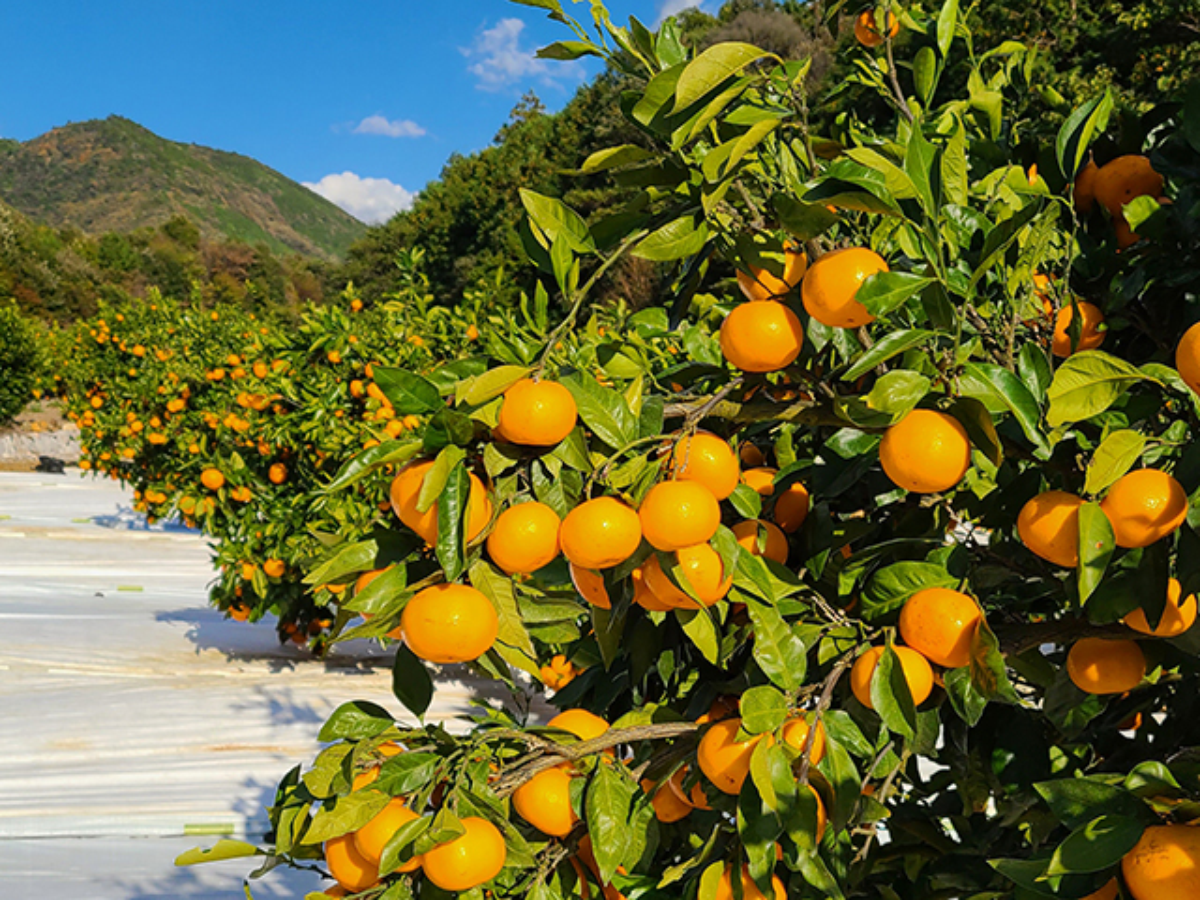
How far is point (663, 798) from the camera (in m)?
0.65
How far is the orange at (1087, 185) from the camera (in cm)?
70.2
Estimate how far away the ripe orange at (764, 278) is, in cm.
56.7
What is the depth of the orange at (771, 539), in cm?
60.3
